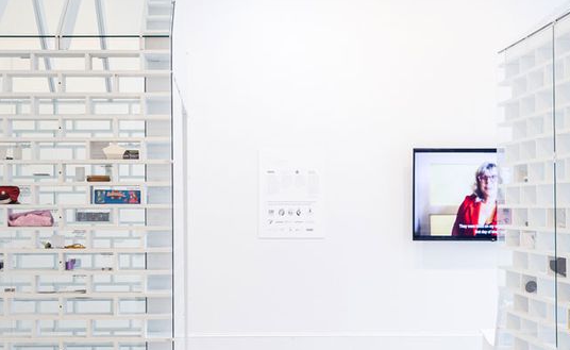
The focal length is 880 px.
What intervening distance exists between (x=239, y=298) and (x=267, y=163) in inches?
50.6

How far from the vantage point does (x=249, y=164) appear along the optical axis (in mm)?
8240

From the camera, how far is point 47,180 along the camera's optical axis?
15.4 ft

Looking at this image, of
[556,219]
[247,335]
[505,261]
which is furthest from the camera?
[247,335]

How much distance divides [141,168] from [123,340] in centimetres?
93

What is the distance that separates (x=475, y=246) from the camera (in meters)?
8.34

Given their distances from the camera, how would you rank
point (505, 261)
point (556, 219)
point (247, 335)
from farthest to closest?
point (247, 335) → point (505, 261) → point (556, 219)

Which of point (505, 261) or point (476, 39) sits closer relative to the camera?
point (505, 261)

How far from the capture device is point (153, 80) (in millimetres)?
4718

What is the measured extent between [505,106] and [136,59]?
2.19 meters

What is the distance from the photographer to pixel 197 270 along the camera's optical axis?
821 centimetres

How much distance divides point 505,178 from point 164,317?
2.18m

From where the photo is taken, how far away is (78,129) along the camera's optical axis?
4841 millimetres

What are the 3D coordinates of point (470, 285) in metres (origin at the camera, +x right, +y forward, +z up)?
(1.72, 8.32, -1.03)

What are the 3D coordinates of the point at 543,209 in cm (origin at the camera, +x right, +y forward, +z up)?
(136, 472, -18)

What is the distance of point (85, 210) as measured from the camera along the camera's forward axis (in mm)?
4715

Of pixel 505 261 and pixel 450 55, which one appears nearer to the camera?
pixel 505 261

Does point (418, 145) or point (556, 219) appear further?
point (418, 145)

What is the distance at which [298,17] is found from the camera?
27.4 ft

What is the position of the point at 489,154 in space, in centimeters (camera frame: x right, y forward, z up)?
(190, 836, 19)

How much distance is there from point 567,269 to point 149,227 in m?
2.14

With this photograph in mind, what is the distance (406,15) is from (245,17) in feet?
5.00

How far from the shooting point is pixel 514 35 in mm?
8511
